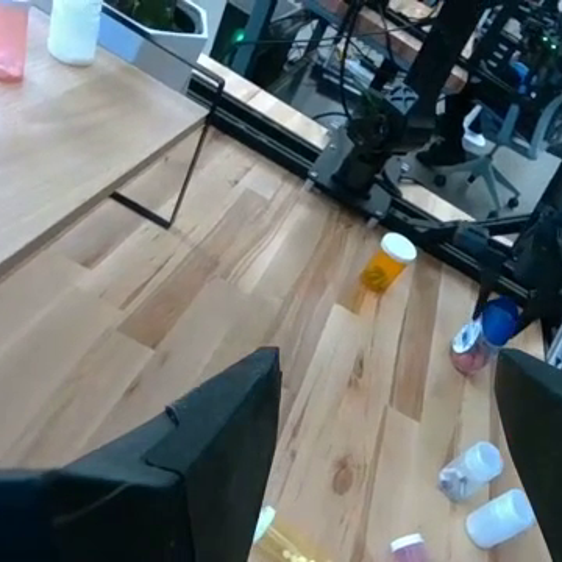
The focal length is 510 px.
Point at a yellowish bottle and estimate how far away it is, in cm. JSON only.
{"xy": [397, 255], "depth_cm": 60.9}
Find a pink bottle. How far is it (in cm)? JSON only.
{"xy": [3, 32], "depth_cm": 33.8}
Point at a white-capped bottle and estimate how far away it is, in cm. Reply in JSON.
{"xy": [74, 32], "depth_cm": 39.5}
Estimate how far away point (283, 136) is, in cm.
76.0
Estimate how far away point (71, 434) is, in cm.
36.7
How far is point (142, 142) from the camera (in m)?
0.386
